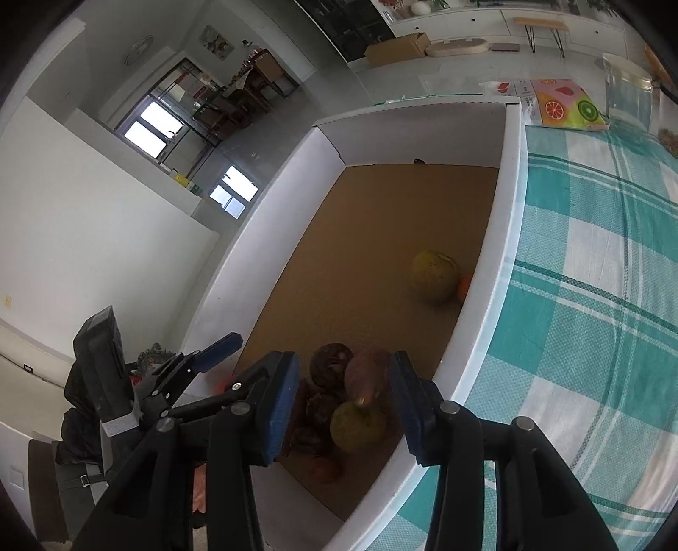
Question: how far away is the point at (233,258) from the camera in this shot
Round it. Spell it out.
Answer: Thirty-two centimetres

Question: what's the gap in depth from the point at (468,441) to the point at (336,452)
Round it. Spell it out.
Answer: Eighteen centimetres

Question: Are the camera and the point at (369,87) more than 100 centimetres apart? Answer yes or no.
Answer: Yes

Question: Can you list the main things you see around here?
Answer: A box, fruit, checked tablecloth, clear jar, colorful packet, gripper

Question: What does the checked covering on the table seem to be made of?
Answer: It seems to be made of woven fabric.

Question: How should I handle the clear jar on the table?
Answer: Hold it firmly and set it down gently

Question: Distance from camera to the point at (515,352): does it exceed 40 centimetres? Answer yes or no.
Answer: No

